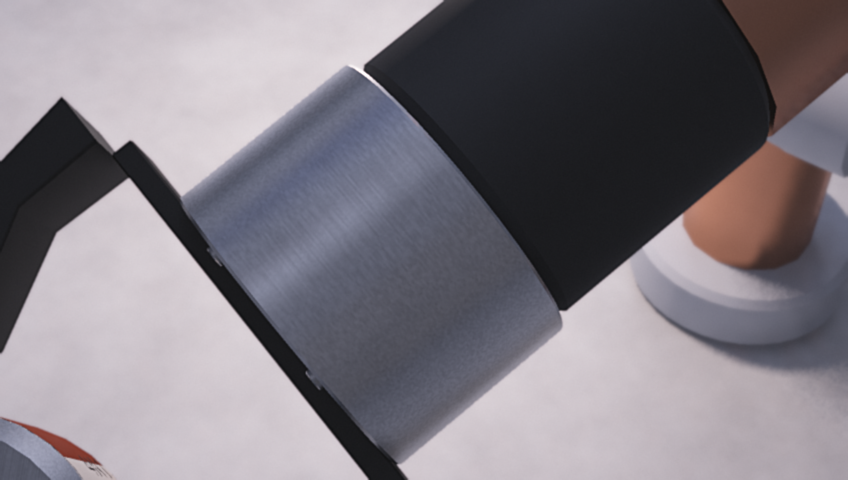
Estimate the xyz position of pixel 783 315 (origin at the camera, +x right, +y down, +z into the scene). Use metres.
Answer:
(0.187, 0.039, 0.688)

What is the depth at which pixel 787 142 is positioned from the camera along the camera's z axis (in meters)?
0.618

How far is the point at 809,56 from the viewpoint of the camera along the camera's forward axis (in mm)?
280

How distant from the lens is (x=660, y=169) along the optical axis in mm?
273

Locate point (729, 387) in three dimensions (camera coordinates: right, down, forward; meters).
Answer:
(0.159, 0.077, 0.688)

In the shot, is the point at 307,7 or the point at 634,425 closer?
the point at 634,425

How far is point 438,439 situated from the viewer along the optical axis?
2.175ft

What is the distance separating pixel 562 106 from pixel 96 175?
11.4 cm

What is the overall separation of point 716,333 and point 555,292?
0.443m

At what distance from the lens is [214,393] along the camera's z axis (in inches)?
26.83

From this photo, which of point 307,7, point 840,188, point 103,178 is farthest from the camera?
point 307,7

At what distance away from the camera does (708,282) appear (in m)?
0.692

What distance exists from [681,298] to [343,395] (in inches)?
18.33

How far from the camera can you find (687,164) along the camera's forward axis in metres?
0.277

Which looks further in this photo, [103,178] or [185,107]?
[185,107]

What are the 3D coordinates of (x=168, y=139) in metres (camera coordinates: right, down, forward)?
(-0.158, -0.062, 0.818)

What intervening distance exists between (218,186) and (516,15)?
71mm

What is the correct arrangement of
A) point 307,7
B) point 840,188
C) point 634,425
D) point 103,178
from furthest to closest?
point 307,7, point 840,188, point 634,425, point 103,178

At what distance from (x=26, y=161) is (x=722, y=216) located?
0.455 m

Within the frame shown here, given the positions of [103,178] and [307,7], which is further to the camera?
[307,7]

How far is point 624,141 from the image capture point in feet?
0.877

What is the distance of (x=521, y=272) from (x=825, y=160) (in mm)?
386

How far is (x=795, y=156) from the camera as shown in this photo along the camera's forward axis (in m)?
0.641
